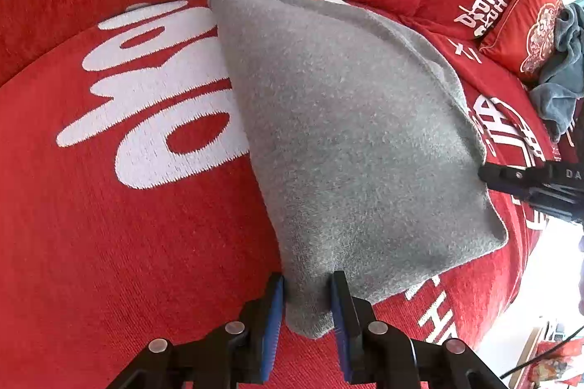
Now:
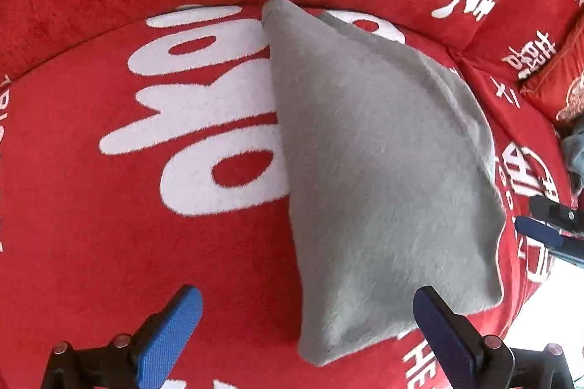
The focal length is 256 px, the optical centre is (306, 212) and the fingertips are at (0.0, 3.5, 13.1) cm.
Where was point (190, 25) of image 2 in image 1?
[139, 22]
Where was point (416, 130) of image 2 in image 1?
[375, 69]
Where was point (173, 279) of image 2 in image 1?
[133, 261]
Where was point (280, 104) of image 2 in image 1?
[230, 65]
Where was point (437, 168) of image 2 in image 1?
[404, 101]
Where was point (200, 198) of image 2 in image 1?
[155, 169]
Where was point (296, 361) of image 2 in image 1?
[287, 337]
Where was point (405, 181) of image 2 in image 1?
[372, 113]
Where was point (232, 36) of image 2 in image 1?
[180, 23]
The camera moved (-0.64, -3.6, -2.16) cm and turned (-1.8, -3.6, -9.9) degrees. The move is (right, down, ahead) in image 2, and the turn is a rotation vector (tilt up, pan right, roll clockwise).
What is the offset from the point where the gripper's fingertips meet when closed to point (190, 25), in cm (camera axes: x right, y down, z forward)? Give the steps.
In image 1: (139, 22)
Lens distortion: too large to triangulate
Depth by eye ≈ 18.6 cm
Right of the camera ≈ -11.8 cm
Down from the camera ≈ -19.0 cm
From the fingertips = (right, down, depth) - fingertips = (-11.8, -19.0, 18.6) - (0.0, 3.5, 13.1) = (-11.8, -22.5, 5.5) cm
If I closed now, would that point be between the fingertips? no
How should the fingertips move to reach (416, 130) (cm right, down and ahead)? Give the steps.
In image 1: (375, 69)
Lens distortion: too large to triangulate
Depth by eye ≈ 17.2 cm
Right of the camera ≈ 8.2 cm
Down from the camera ≈ -6.2 cm
From the fingertips = (right, down, depth) - fingertips = (8.2, -6.2, 17.2) - (0.0, 3.5, 13.1) = (8.2, -9.7, 4.1) cm
If I closed now, would that point be between the fingertips? no
